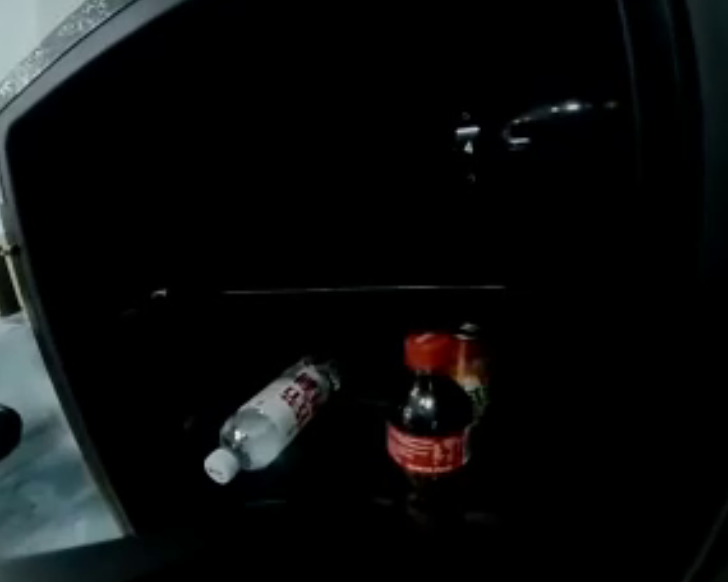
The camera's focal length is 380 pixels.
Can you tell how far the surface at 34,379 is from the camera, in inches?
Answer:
Roughly 23.4 inches.
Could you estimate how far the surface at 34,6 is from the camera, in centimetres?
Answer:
Its depth is about 56.0 centimetres.
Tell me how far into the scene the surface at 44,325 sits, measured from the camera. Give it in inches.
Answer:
8.8 inches or so.
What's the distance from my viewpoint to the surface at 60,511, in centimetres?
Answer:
60.1 centimetres.
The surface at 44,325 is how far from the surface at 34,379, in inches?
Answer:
Approximately 22.9 inches.
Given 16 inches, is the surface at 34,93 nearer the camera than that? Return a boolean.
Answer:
True
